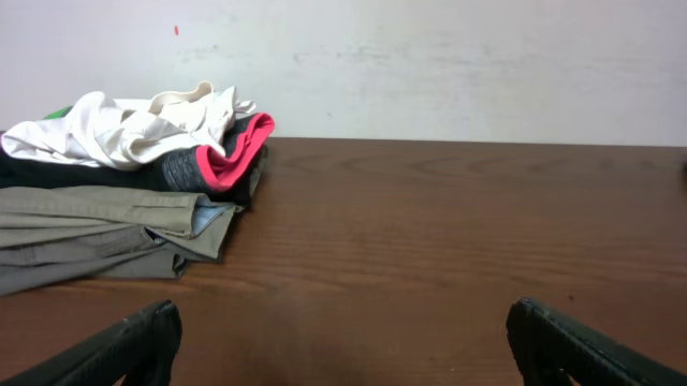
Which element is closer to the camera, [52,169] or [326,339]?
[326,339]

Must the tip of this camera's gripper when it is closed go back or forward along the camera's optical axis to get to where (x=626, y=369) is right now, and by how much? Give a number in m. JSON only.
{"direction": "back", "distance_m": 0.034}

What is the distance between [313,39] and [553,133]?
47.1cm

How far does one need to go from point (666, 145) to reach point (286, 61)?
0.75m

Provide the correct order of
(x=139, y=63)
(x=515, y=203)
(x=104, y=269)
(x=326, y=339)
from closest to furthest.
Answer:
(x=326, y=339)
(x=104, y=269)
(x=515, y=203)
(x=139, y=63)

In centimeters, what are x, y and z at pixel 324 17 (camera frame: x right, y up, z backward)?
(-3.3, 26.2, -51.6)

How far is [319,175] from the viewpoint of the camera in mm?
504

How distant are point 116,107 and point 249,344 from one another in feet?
0.99

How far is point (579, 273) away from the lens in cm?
36.0

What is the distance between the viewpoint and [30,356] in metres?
0.25

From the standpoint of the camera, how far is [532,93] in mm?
606

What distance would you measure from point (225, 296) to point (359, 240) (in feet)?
0.49

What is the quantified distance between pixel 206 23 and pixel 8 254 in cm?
38.1

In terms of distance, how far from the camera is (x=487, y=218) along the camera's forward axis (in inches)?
17.28

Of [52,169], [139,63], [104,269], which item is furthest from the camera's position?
[139,63]

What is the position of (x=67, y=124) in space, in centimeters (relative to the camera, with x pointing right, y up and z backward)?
(-27.8, 6.8, -34.3)

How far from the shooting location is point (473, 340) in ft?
0.94

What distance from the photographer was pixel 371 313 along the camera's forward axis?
30.3 cm

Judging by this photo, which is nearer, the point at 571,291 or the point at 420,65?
the point at 571,291

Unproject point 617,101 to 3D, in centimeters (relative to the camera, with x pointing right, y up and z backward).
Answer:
(49.3, 16.8, -62.6)

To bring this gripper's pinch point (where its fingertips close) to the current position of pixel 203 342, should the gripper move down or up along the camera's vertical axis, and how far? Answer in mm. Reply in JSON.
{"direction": "down", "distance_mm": 82}

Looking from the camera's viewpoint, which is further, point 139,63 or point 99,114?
point 139,63

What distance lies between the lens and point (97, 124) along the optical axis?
0.34 m

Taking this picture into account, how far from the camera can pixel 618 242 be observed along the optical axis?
411 millimetres

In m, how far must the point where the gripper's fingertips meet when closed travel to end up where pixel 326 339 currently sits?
0.20

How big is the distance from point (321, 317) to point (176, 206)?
156 mm

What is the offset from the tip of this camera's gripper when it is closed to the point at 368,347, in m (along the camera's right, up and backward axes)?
(0.018, -0.088, -0.180)
